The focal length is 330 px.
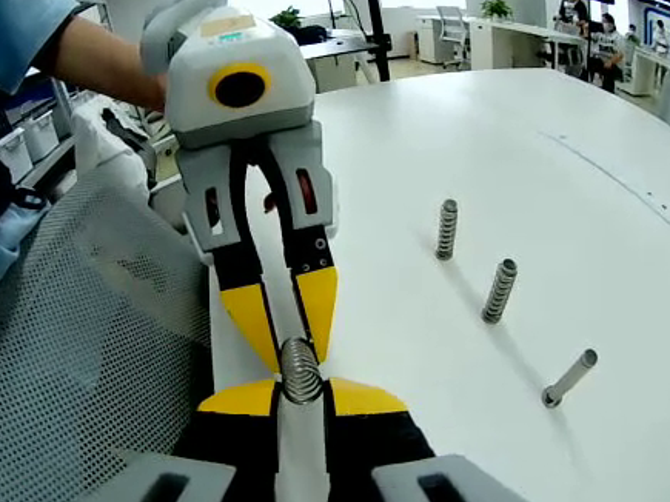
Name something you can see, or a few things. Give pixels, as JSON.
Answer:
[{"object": "mesh chair", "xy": [70, 358]}]

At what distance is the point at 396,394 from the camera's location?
205 millimetres

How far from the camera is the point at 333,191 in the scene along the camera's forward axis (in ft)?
0.559

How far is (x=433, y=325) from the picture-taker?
0.243 meters

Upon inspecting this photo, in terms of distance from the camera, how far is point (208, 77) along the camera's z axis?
11.5 cm

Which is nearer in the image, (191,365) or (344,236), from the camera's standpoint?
(191,365)

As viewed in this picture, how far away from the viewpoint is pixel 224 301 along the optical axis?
150mm

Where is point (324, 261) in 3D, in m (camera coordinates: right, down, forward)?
(-0.005, 0.005, 0.160)

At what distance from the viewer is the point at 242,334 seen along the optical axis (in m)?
0.255

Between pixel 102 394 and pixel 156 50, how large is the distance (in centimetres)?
21.3

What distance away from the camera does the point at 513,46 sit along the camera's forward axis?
283.4 cm

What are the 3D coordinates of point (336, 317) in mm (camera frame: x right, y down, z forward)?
(2, 55, 261)

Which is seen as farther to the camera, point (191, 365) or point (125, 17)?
point (125, 17)

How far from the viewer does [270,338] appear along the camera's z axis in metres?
0.151

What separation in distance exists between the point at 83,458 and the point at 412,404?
21.4cm

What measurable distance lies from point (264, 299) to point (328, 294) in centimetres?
3.2

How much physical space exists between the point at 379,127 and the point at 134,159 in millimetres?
763

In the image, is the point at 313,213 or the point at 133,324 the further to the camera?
the point at 133,324
